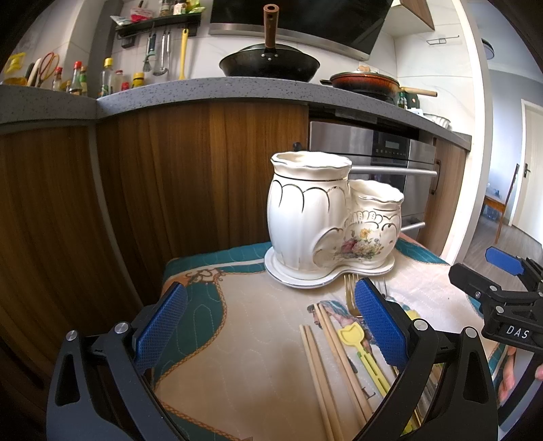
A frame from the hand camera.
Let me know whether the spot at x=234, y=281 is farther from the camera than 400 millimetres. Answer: No.
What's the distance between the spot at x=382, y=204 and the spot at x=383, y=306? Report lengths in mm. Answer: Roughly 155 millimetres.
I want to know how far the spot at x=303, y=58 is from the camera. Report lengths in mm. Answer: Roughly 496 millimetres.
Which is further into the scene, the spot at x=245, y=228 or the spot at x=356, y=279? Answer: The spot at x=245, y=228.
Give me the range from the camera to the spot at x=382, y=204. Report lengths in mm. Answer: Roughly 204 millimetres.
